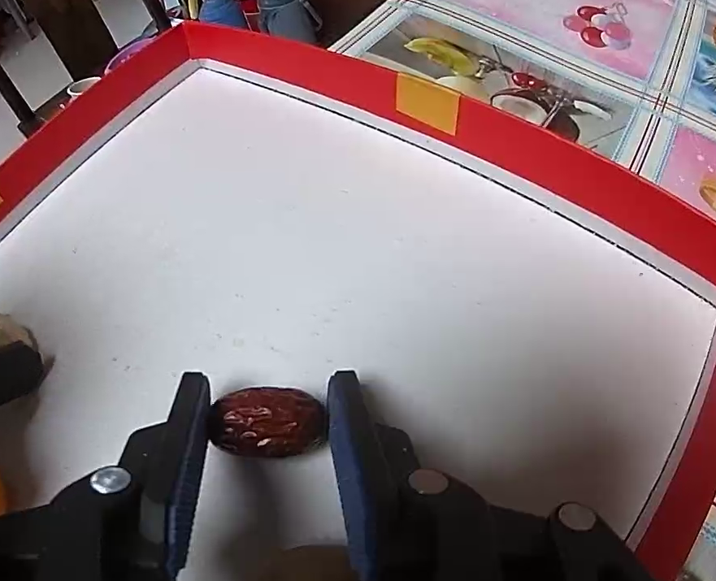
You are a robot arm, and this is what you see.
Query: Camera distance of the surface at (x=163, y=456)?
Result: approx. 8.0 centimeters
Query: How far back from the lens is the surface at (x=336, y=127)?
Result: approx. 18.6 centimeters
Query: When you look at this photo, can you tell me which of the two, the surface at (x=253, y=442) or the surface at (x=128, y=6), is positioned farther away from the camera that took it?
Result: the surface at (x=128, y=6)
Query: Distance of the surface at (x=411, y=368) from the lens?
Result: approx. 13.3 centimeters
Query: What's the range from the camera to the surface at (x=84, y=325)?
Result: approx. 15.1 centimeters
Query: Give the depth of the surface at (x=562, y=264) relative to the camera.
Result: approx. 14.4 centimeters
